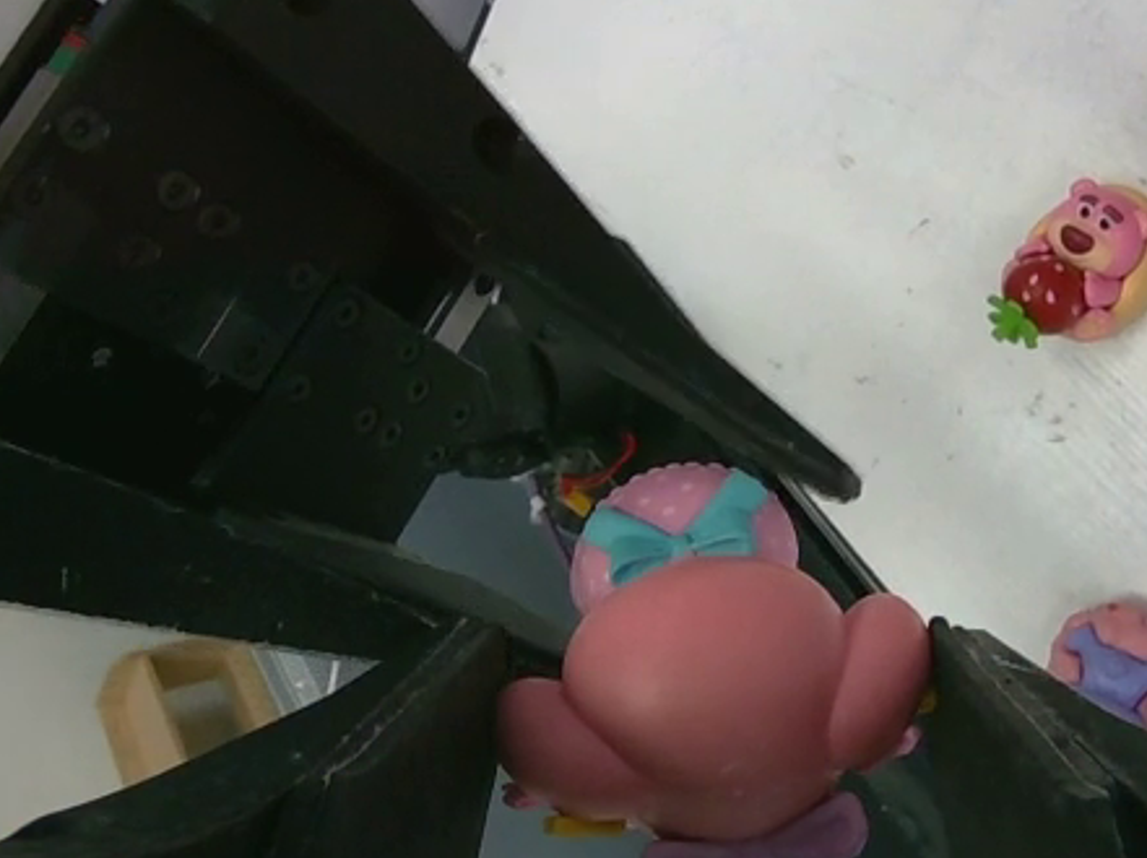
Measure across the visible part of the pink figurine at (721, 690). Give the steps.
Physical span ≈ 3.8 cm
Opposite edges: (652, 829), (785, 564)
Span in pixels = √((785 - 652)² + (829 - 564)²) = 297 px
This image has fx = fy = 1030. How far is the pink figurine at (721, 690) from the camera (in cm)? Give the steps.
Depth = focal length × physical span / span in pixels = 1030 × 3.8 / 297 = 13.2 cm
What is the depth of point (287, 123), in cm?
14.0
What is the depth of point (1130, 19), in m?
0.393
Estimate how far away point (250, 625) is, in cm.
14.5
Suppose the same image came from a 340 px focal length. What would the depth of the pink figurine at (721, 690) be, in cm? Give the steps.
Depth = focal length × physical span / span in pixels = 340 × 3.8 / 297 = 4.4 cm
